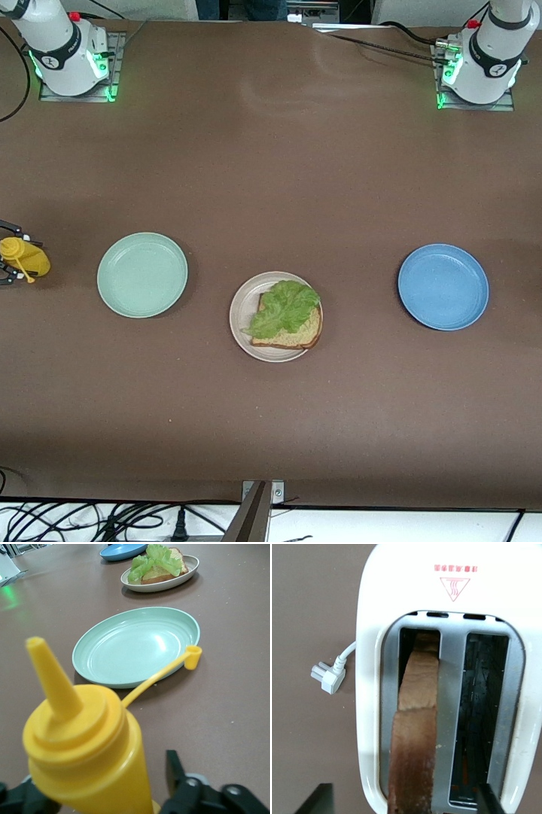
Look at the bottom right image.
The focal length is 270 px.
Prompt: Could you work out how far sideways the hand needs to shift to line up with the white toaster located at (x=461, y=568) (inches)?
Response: right by 1.3

